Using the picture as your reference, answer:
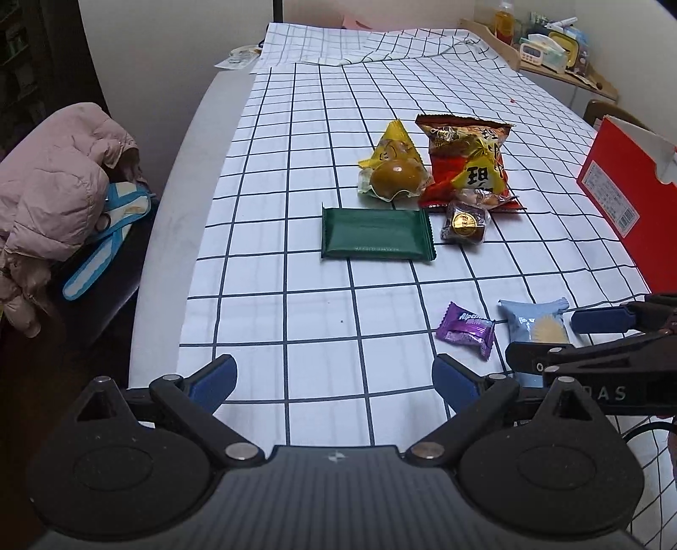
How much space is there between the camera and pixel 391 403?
0.17 m

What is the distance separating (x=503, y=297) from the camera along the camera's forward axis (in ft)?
0.71

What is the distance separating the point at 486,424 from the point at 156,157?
128.2 centimetres

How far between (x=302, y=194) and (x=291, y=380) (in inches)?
6.82

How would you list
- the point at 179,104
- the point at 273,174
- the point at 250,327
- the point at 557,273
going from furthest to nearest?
the point at 179,104 > the point at 273,174 > the point at 557,273 > the point at 250,327

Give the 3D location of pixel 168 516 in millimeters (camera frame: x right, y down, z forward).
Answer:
(-28, 40, 37)

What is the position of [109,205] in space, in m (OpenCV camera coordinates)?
(-0.625, -0.211, 0.694)

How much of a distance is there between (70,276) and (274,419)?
2.508 ft

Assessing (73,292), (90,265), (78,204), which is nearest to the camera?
(78,204)

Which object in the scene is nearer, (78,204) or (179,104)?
(78,204)

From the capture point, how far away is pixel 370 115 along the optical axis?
387 mm

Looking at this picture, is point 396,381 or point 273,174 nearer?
point 396,381

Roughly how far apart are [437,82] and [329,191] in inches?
16.46

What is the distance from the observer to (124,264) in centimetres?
62.3

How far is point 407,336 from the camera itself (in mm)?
201

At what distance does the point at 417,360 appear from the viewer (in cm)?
19.1

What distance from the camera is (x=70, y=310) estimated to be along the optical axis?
546 millimetres

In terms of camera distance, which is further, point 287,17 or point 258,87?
point 287,17

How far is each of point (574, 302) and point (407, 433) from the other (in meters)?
0.18

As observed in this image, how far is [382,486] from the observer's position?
4.9cm

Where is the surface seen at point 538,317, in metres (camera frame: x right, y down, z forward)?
(0.142, 0.025, 0.188)

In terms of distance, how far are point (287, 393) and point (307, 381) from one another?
1.4cm

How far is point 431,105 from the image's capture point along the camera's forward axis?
42.1cm
